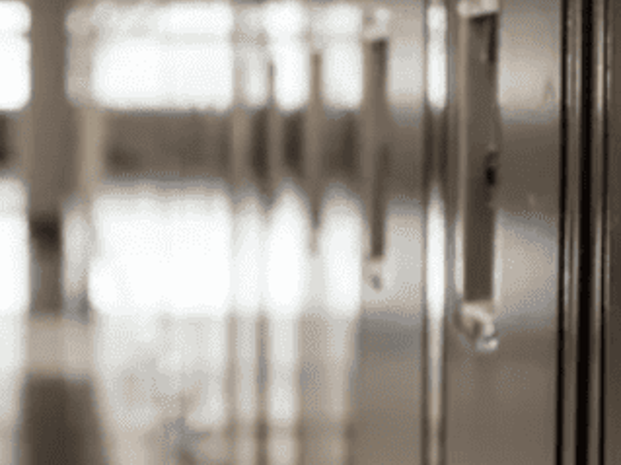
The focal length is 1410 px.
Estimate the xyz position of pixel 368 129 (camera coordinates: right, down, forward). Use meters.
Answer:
(0.06, -0.11, 1.45)

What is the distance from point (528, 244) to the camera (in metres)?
0.94

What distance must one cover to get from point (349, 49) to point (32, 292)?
290 inches

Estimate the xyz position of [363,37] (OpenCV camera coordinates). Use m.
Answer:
(0.05, -0.20, 1.46)

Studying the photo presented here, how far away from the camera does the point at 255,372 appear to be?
2.36 meters

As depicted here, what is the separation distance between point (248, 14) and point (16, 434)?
2.98 m

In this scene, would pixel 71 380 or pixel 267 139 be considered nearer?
pixel 267 139

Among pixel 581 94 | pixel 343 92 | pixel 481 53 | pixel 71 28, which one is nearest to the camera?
pixel 581 94

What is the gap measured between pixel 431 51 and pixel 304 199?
0.73 m

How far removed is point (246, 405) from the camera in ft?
8.20

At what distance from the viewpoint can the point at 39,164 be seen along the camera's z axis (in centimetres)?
1308

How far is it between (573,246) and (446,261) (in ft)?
0.97

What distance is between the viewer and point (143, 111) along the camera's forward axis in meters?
4.57

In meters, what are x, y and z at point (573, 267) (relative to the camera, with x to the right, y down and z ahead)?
(0.15, 0.02, 0.85)

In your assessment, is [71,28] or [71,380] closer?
[71,380]

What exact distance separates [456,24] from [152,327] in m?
3.25

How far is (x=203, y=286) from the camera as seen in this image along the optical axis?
3.09 m

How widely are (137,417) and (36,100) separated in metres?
8.55

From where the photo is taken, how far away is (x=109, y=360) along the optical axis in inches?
234

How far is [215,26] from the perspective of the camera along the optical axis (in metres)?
2.93

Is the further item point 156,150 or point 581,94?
point 156,150

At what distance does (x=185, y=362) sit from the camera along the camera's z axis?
3516 mm

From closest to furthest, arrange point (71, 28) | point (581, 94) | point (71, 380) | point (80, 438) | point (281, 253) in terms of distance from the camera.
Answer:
point (581, 94) < point (281, 253) < point (80, 438) < point (71, 380) < point (71, 28)
